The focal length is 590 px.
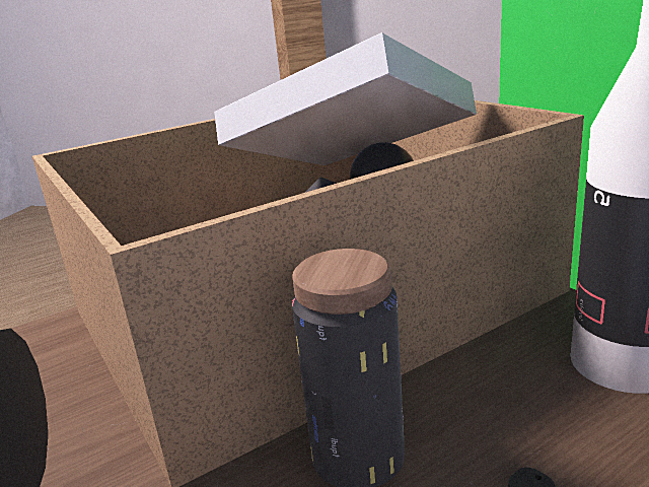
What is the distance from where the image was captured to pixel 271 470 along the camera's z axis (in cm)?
39.2

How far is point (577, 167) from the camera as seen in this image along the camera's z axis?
517mm

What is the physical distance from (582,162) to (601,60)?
142mm

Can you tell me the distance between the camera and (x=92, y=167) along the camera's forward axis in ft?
1.898

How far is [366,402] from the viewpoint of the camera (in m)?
0.336

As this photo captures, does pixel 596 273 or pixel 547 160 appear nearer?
pixel 596 273

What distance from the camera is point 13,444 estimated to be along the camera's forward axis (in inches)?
10.35

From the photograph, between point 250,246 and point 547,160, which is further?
point 547,160

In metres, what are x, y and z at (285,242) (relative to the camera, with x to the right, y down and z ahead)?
(-0.025, 0.000, 0.374)

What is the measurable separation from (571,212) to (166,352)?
14.84 inches

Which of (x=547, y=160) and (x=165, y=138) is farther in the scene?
(x=165, y=138)

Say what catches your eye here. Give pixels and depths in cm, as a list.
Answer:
- jar (350,365): 32.5 cm
- box (347,105): 48.8 cm

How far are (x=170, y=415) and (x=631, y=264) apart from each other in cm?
31.5

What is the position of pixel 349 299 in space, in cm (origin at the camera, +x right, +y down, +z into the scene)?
(1.3, 3.0, 31.1)

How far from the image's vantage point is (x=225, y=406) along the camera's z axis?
38.7 centimetres

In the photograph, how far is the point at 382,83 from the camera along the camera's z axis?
452 mm

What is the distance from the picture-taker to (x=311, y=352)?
331 millimetres

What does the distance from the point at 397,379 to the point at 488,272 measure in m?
0.182
